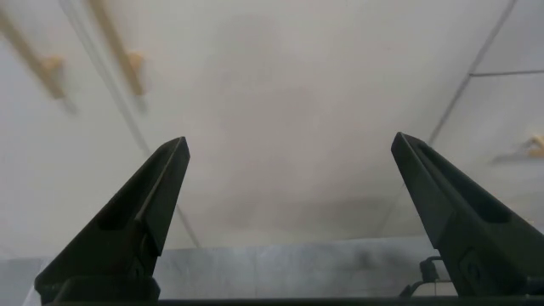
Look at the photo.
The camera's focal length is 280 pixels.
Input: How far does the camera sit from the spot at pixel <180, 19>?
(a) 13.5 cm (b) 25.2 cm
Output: (b)
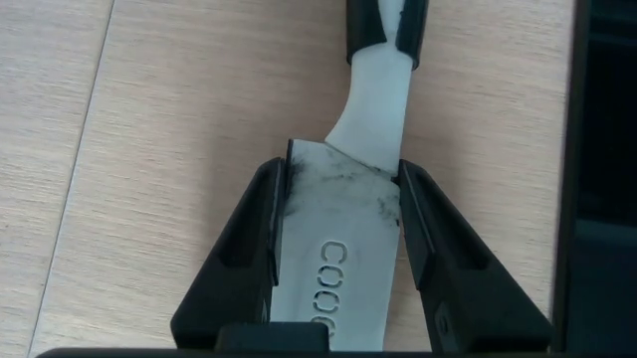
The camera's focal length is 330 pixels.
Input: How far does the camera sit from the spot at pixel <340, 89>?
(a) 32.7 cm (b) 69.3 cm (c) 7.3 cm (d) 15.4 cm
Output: (d)
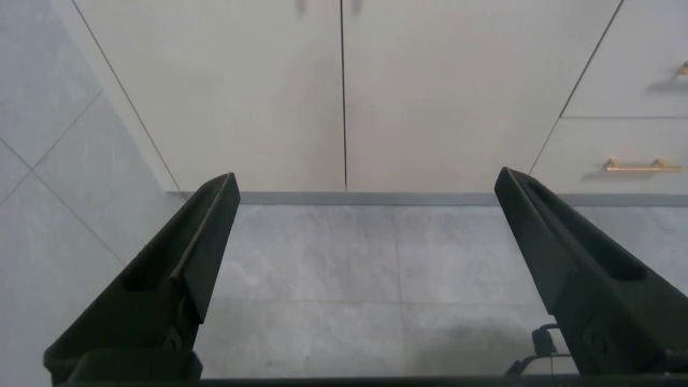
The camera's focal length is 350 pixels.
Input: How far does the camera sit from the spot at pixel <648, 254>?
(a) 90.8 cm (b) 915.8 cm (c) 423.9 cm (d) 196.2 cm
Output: (a)
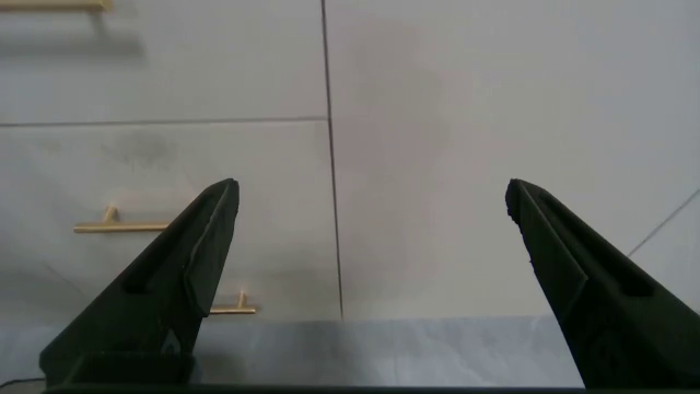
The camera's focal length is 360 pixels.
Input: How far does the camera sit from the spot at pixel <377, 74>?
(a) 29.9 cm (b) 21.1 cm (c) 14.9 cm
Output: (a)
